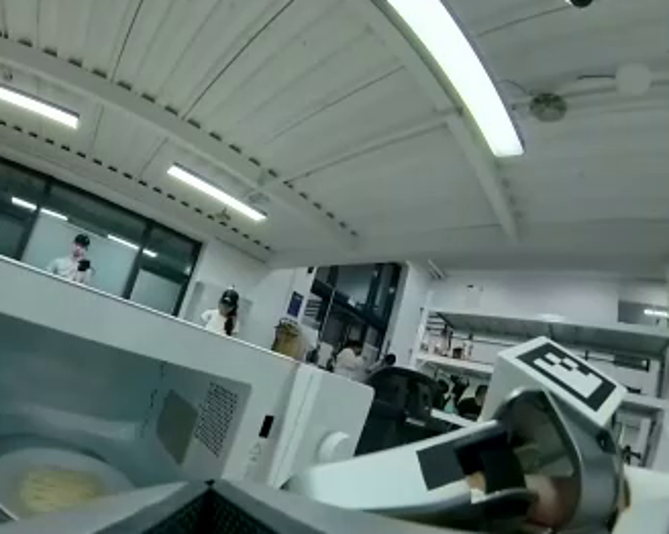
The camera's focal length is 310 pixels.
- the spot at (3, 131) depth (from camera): 2.31 m
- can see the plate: yes
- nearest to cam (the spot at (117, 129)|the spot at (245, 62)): the spot at (245, 62)
